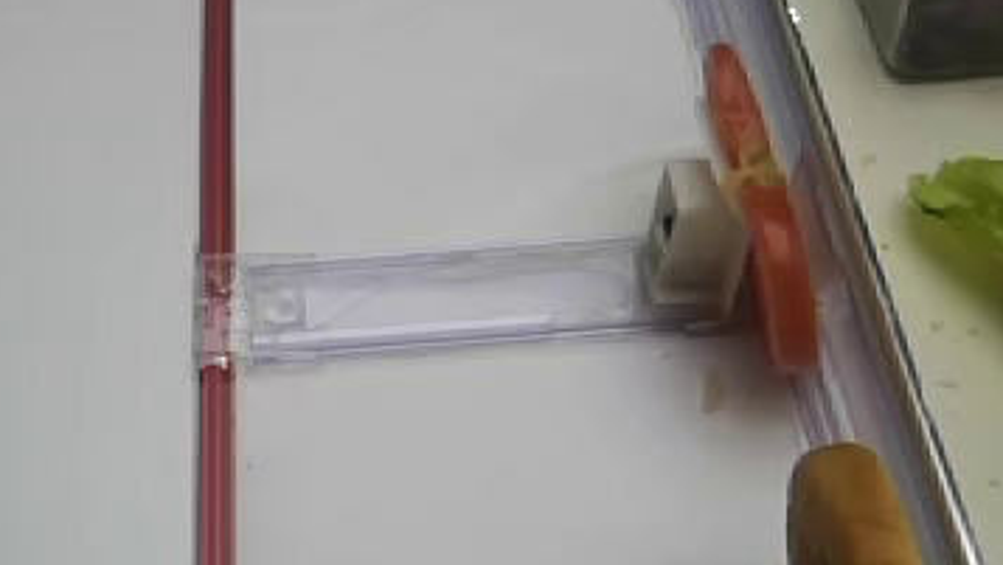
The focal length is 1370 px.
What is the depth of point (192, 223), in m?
0.43
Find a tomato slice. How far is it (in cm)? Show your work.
Position in the image: (776, 245)
Edges: (765, 185), (797, 368)
Size in pixels = sqrt((797 - 765)**2 + (368 - 185)**2) = 186 px
Real size ~ 4.6 cm
Depth = focal length * real size / size in pixels = 1370 * 4.6 / 186 = 33.9 cm
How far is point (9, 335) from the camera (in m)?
0.41
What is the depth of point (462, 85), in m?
0.45
